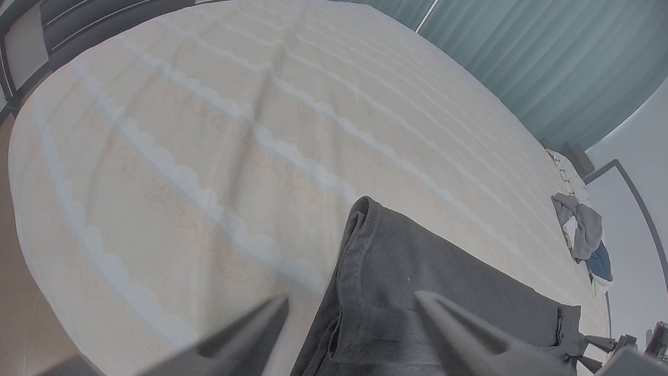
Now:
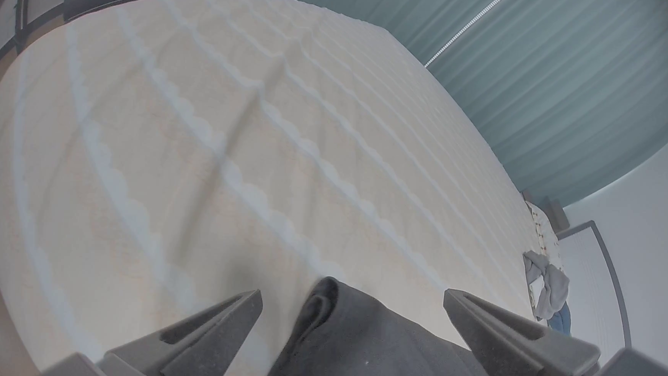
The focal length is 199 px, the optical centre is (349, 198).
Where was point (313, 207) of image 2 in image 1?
[339, 153]
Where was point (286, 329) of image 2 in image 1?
[334, 256]
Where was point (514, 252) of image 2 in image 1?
[542, 195]
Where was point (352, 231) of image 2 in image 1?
[378, 170]
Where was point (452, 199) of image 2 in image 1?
[467, 143]
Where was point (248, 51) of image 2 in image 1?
[250, 43]
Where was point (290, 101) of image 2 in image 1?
[298, 76]
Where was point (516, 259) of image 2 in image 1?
[545, 201]
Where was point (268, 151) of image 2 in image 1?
[290, 115]
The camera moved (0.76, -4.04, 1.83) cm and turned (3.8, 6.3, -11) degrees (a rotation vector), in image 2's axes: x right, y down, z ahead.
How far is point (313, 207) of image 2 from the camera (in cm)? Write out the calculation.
In image 1: (339, 153)
Lens distortion: small
With the camera's turn undone = (339, 153) rotated by (-3.8, -6.3, 11) degrees = (325, 163)
Parallax in y = 163 - 207 = -44 px
Pixels from centre = 163 - 198 = -35 px
Depth = (focal length * move down - pixels from centre * move ahead) / parallax = (199 * (-4.04) - (-35) * 1.83) / (-44) = (-803.96 - (-64.05)) / (-44) = -739.91 / (-44) = 16.8 cm
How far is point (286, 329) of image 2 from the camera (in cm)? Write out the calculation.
In image 1: (334, 256)
Lens distortion: too large to triangulate
Estimated depth: about 11.3 cm
